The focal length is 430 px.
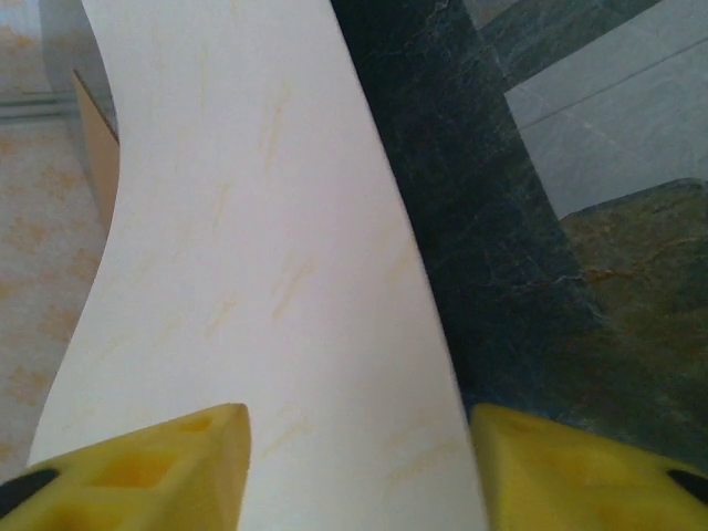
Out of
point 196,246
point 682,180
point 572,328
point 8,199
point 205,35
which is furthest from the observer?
point 8,199

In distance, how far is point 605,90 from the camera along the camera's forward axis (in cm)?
8.2

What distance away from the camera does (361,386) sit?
12.7 centimetres

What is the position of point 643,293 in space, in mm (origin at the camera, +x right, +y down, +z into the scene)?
(58, 6, 87)

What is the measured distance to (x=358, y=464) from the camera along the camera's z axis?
5.10 inches

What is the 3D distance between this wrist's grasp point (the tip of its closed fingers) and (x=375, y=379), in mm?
30

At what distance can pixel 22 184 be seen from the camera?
2.147 ft

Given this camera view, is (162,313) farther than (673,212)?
Yes

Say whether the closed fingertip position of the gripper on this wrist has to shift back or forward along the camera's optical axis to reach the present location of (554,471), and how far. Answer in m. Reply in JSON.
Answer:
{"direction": "back", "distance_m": 0.027}

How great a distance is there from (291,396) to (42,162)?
0.735m

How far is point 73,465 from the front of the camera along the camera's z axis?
0.066 metres

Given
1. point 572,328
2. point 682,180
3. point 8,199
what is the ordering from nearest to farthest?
point 682,180 → point 572,328 → point 8,199

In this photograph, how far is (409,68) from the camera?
0.116 meters

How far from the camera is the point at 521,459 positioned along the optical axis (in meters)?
0.068

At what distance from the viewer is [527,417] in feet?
0.273

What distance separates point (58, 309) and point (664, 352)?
0.768 m

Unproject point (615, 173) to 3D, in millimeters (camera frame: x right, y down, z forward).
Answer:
(51, -18, 85)

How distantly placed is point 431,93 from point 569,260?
0.179ft

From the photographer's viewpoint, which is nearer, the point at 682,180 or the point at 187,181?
the point at 682,180

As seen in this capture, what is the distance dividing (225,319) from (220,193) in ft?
0.165

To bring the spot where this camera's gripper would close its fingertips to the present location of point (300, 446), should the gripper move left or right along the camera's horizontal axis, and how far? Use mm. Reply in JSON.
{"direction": "left", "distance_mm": 20}

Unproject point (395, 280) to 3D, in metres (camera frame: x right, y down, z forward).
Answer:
(0.010, 0.005, 0.115)

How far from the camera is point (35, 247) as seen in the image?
0.649 metres

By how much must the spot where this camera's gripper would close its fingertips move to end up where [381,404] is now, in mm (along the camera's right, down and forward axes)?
(6, 5, 28)

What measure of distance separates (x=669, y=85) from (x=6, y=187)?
81.8 centimetres

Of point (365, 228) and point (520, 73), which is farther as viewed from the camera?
point (365, 228)
